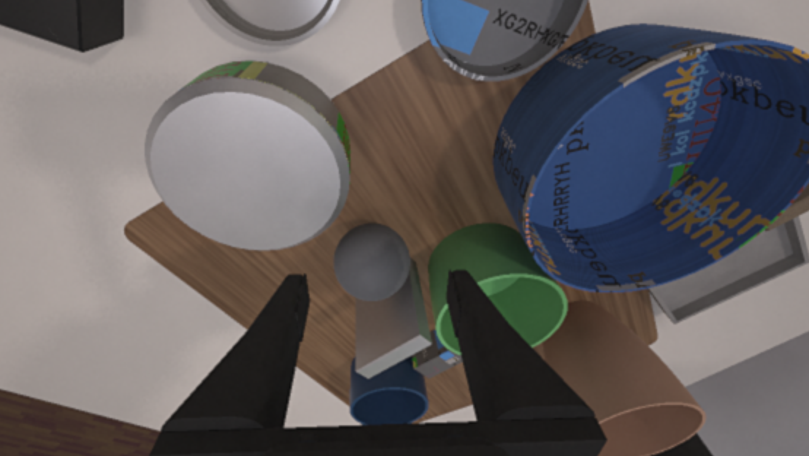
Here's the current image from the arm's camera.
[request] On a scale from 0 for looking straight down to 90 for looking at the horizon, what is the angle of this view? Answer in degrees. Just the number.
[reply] 39
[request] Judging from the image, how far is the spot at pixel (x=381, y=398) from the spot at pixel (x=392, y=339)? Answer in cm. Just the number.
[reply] 14.6
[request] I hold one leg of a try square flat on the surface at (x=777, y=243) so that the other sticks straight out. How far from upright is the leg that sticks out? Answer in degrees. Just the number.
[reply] 0
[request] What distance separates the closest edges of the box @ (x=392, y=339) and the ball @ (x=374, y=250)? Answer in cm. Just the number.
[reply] 0.4
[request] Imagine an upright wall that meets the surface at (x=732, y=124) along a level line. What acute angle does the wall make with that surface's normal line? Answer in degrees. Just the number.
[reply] 87
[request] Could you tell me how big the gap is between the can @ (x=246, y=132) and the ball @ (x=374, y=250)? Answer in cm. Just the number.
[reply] 1.7
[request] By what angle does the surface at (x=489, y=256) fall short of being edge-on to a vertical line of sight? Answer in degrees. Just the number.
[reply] 2
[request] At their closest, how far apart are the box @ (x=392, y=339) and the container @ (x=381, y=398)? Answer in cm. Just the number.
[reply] 5.9
